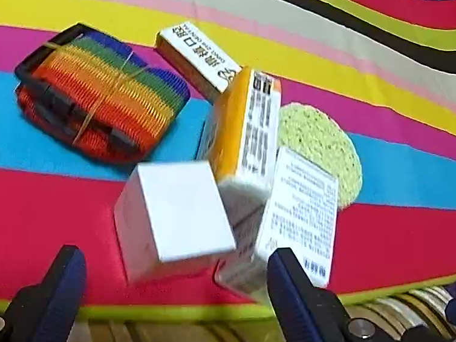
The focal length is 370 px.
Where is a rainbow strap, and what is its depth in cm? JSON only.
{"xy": [97, 94], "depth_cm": 17.3}
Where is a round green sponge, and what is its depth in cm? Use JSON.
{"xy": [324, 142], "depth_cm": 23.8}
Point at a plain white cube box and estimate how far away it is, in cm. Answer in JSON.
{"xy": [176, 221], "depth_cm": 13.7}
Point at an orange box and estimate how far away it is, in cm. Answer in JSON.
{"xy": [245, 124], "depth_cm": 16.7}
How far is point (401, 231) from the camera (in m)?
0.246
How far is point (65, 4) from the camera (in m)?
0.252
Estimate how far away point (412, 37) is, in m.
0.477
